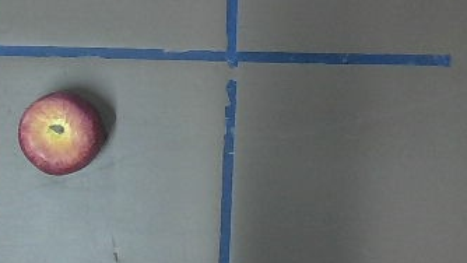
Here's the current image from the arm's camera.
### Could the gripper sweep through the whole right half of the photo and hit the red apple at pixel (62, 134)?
no

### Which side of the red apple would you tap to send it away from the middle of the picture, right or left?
right

